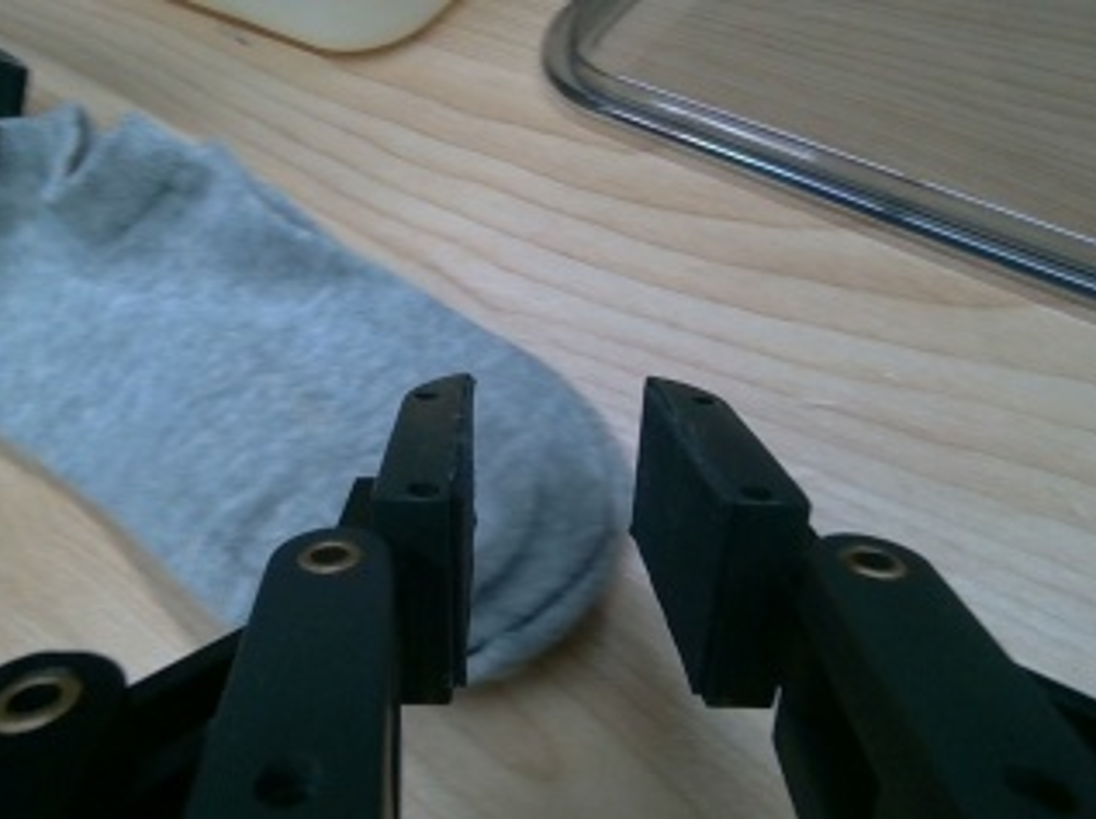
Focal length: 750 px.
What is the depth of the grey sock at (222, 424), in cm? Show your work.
Actual size ≈ 7.3 cm
Opposite edges: (143, 543), (341, 248)
Size in pixels = sqrt((341 - 143)^2 + (543 - 248)^2) = 355 px
Depth = focal length * actual size / size in pixels = 750 * 7.3 / 355 = 15.4 cm
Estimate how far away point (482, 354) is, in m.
0.143
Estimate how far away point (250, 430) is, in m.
0.138
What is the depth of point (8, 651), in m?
0.134
